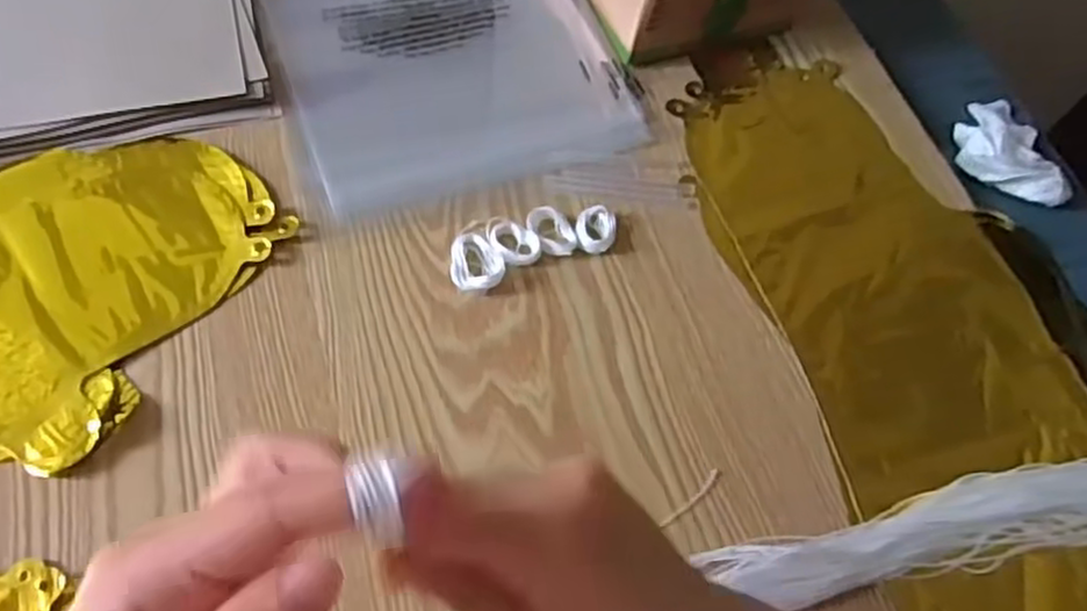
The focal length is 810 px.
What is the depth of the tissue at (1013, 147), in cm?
51.8
